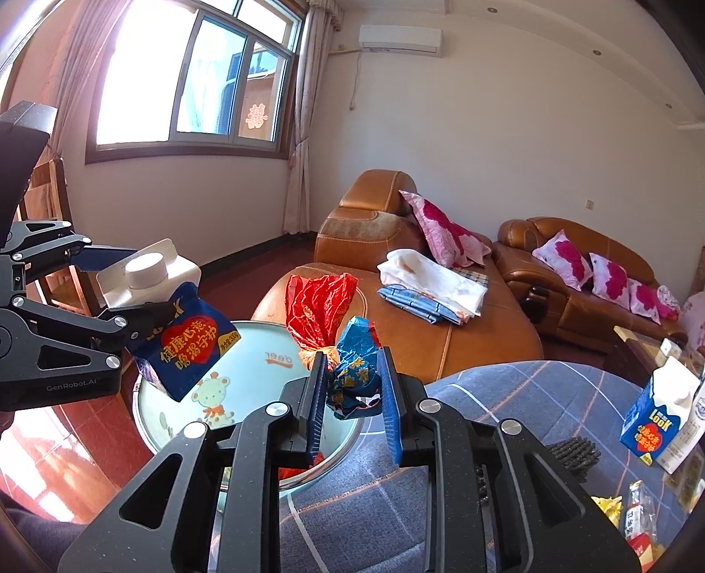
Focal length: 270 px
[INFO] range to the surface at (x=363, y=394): 11.4 cm
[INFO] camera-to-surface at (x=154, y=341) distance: 13.3 cm
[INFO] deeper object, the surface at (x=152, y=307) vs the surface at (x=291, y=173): The surface at (x=291, y=173)
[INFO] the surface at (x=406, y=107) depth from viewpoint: 210.9 cm
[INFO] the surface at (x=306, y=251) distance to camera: 256.9 cm
